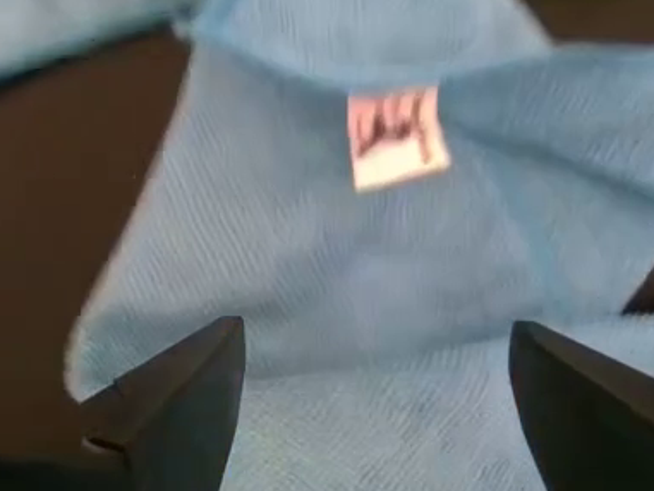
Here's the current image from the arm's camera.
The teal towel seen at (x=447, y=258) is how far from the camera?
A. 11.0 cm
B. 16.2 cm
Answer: B
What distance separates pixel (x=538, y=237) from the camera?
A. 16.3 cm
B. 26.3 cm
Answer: A
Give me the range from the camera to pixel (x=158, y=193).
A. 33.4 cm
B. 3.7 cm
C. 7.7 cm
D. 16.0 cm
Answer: D
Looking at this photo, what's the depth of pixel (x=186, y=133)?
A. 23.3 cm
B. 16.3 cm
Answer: B
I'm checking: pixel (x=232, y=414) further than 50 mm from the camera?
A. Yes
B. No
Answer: A
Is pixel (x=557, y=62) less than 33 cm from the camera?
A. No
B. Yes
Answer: B
